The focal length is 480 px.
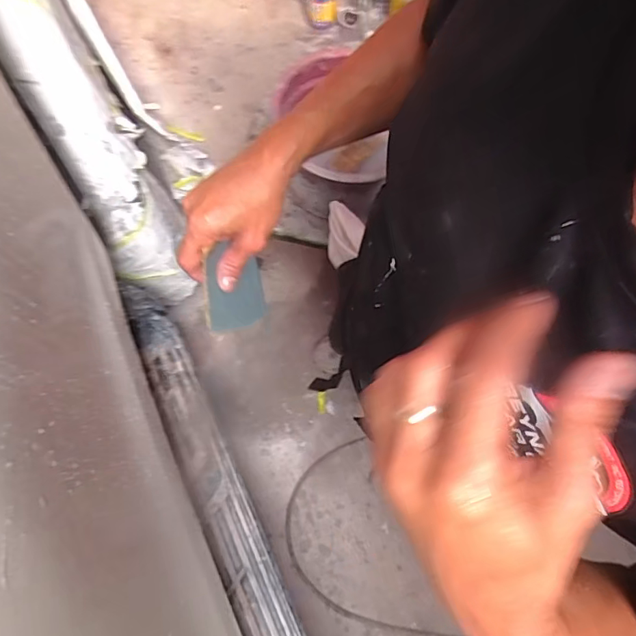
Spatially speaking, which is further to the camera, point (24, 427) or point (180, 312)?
point (180, 312)

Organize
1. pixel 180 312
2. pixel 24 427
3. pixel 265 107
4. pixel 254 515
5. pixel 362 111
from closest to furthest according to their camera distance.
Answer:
1. pixel 24 427
2. pixel 362 111
3. pixel 254 515
4. pixel 265 107
5. pixel 180 312

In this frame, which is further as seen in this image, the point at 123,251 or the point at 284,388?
the point at 284,388

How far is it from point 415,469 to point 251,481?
1.25 metres

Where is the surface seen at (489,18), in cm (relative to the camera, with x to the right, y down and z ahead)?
(8.1, -14.1, 22.6)

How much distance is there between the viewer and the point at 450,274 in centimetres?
28.2

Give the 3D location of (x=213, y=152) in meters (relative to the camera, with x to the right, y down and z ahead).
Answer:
(-0.342, -0.541, 1.561)

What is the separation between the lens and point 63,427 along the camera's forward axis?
422 mm

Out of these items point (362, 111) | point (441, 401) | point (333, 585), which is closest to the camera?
point (441, 401)

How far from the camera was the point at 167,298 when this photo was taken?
4.184ft

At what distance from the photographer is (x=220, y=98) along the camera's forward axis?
1613mm

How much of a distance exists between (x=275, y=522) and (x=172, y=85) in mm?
1421

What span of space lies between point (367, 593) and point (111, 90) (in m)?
1.38

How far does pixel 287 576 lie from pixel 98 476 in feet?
3.17

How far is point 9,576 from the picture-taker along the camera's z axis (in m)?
0.28

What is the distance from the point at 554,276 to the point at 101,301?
61.7cm

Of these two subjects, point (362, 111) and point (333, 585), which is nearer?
point (362, 111)

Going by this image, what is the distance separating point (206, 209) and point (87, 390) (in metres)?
0.27

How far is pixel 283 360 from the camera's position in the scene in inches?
56.33

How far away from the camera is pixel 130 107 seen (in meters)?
1.16

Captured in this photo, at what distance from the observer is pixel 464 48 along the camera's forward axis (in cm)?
24.7

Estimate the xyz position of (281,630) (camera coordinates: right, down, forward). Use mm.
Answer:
(-66, 562, 860)

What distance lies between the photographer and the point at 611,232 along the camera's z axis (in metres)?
0.20
